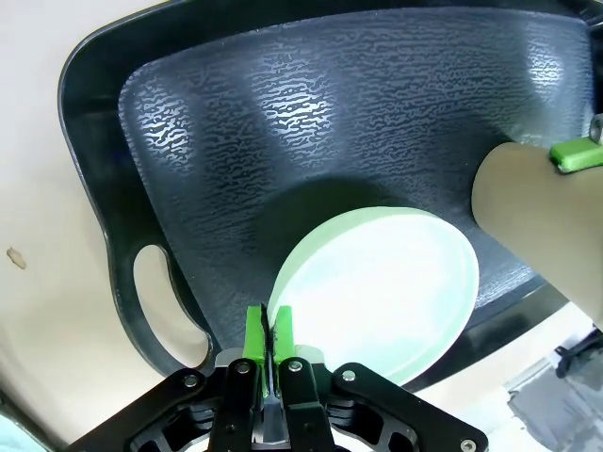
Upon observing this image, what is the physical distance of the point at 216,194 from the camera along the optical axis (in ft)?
0.56

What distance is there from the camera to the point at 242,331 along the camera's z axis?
21.1 centimetres

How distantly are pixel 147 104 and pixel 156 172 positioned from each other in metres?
0.03

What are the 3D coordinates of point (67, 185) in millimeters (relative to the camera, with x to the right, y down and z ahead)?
(-118, -25, 150)

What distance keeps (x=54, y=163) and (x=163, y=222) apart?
0.223 feet

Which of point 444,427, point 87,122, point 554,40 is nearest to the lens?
point 444,427

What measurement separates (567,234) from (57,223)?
25.8cm

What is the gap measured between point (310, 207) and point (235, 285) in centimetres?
6.3

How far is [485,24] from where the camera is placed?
158 millimetres

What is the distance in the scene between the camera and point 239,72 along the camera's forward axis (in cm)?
14.7

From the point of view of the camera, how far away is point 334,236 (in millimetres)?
144

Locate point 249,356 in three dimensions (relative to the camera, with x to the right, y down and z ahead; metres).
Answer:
(-0.016, 0.044, 0.117)

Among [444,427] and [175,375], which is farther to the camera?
[175,375]

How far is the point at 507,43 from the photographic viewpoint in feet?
0.54

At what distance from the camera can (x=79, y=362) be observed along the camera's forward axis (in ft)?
0.65

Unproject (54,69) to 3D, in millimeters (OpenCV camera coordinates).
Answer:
(-116, -79, 123)

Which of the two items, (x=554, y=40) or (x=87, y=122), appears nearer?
(x=87, y=122)

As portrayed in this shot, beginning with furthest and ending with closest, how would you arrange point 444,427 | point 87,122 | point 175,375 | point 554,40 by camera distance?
point 554,40, point 87,122, point 175,375, point 444,427

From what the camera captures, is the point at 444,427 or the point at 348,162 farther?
the point at 348,162

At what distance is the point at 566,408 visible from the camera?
220.5 centimetres

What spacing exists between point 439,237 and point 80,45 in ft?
0.60

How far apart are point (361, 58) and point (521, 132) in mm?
132

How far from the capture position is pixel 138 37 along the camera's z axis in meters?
0.12
